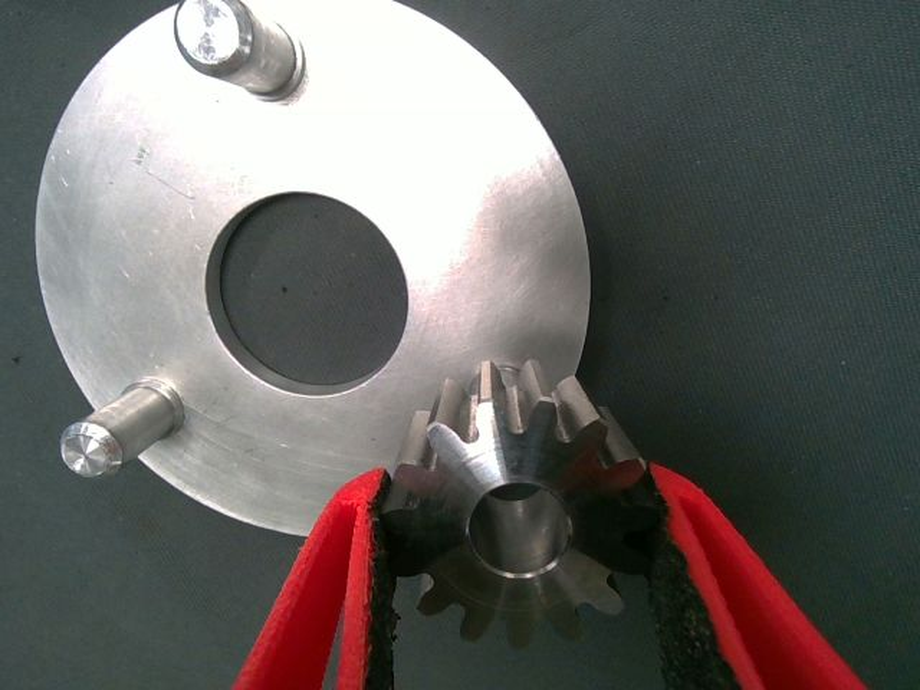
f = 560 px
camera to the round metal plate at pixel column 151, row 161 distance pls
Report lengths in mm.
Its depth is about 124 mm.
